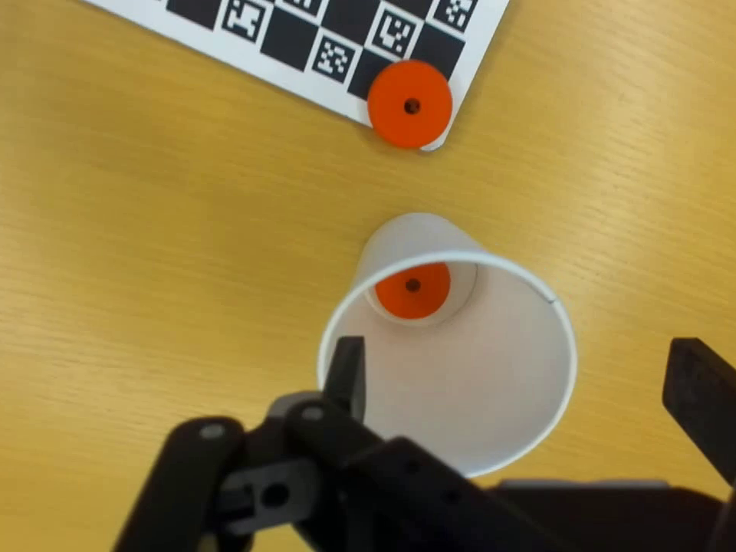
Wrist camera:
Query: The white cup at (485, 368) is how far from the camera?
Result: It's roughly 24 cm from the lens.
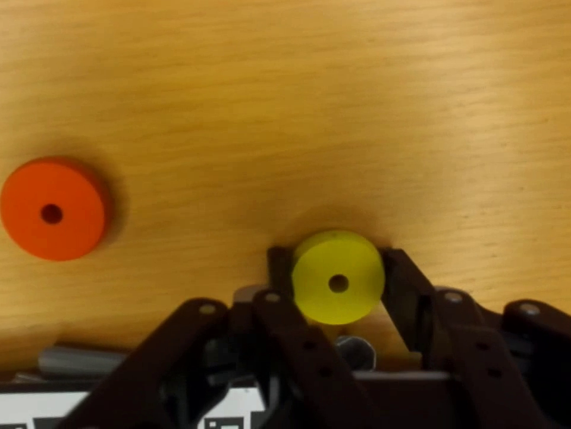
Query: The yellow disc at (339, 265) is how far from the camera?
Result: It's roughly 16 cm from the lens.
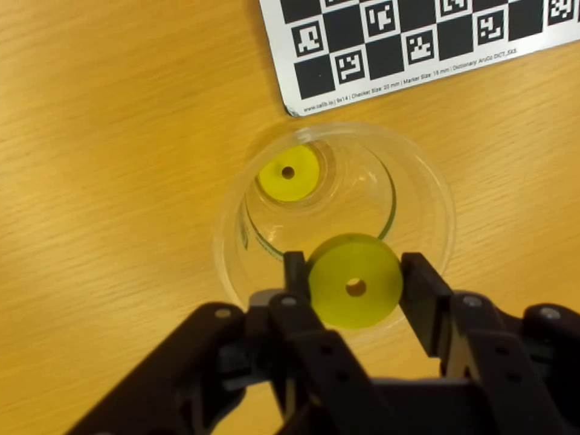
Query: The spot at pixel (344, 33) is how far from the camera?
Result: It's roughly 24 cm from the lens.
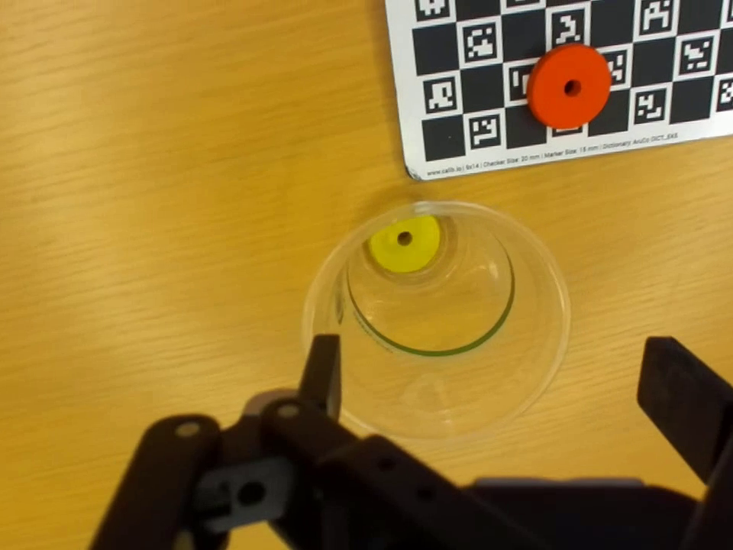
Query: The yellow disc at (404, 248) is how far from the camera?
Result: It's roughly 29 cm from the lens.
